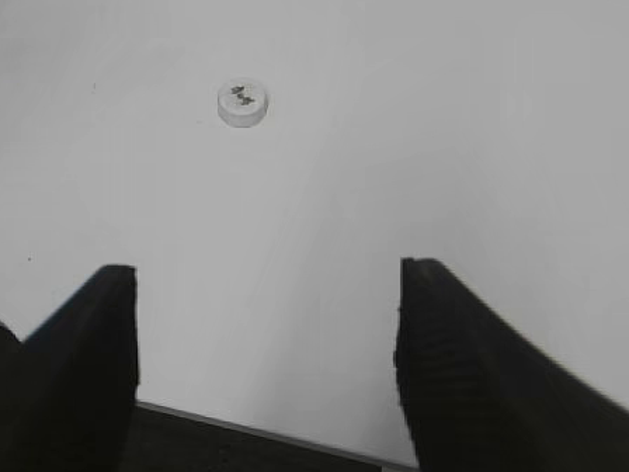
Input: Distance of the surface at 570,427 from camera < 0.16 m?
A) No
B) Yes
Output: B
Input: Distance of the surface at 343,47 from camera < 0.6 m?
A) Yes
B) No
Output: A
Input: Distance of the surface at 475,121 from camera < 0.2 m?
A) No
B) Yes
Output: A
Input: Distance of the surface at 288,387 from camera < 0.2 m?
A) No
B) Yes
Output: A
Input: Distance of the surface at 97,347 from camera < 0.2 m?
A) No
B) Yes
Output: B
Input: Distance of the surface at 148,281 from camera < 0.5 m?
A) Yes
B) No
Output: A
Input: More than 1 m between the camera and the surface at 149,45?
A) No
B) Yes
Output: A
